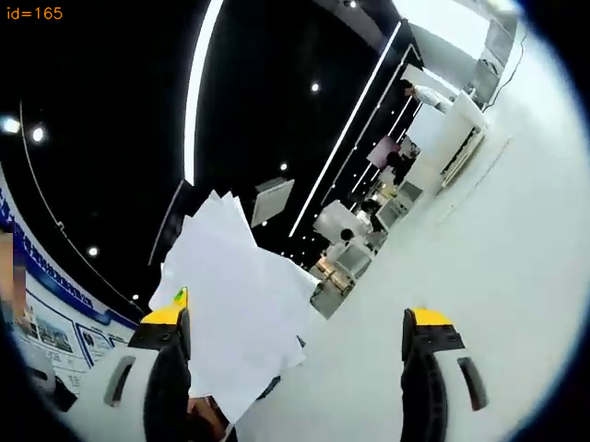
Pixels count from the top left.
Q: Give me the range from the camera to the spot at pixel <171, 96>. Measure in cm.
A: 137.9
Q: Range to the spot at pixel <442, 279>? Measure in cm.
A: 20.1
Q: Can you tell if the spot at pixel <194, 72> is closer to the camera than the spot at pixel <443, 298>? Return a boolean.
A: false
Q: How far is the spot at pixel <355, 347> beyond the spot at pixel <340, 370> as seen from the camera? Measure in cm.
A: 3.8
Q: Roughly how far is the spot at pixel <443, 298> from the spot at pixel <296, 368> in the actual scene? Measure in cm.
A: 38.2
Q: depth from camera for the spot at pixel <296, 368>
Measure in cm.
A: 37.9
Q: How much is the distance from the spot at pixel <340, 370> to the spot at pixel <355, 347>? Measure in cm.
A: 5.2
